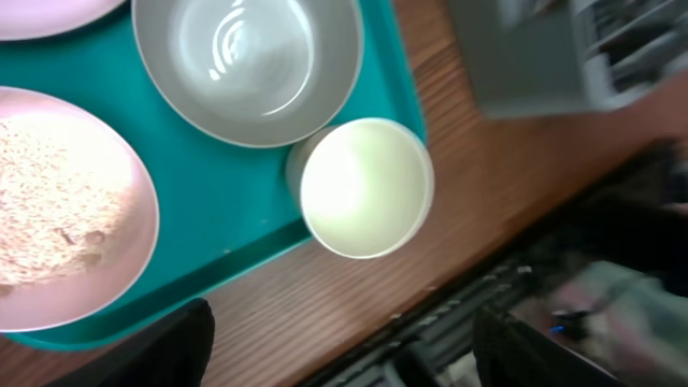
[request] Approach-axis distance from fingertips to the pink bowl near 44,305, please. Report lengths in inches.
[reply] 3.0 inches in the pointing direction.
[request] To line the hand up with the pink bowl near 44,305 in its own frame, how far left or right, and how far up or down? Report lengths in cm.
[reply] It's 16.9 centimetres left and 7.0 centimetres down.
